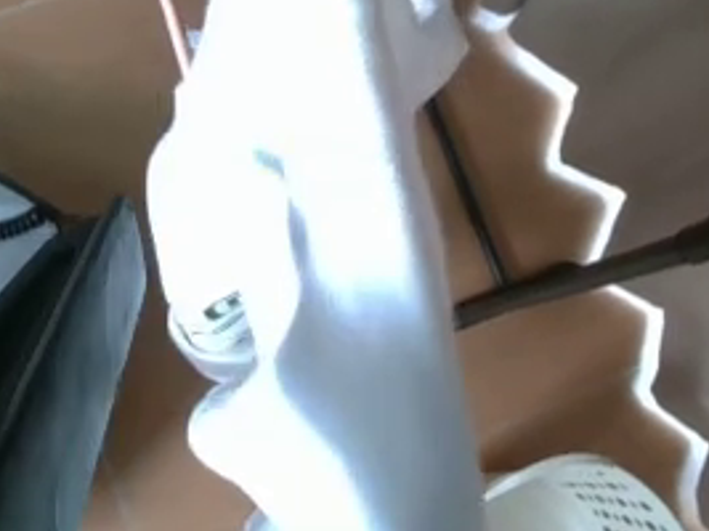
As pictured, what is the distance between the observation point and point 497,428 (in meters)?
1.263

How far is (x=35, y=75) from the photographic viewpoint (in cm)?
125.7

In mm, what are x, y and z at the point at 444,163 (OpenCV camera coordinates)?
(140, -158, 1320)

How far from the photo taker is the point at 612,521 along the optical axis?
1.150 metres

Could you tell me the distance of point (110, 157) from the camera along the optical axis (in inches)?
49.45

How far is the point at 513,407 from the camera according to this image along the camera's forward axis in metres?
1.270

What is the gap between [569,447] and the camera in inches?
49.95

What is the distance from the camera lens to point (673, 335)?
1.230 meters

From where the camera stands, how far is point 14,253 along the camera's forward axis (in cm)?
96.2

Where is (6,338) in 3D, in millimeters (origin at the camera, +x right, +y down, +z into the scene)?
(-47, 10, 116)

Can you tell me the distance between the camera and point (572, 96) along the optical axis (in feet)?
4.251

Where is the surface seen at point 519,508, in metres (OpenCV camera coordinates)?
(0.232, 0.343, 1.188)
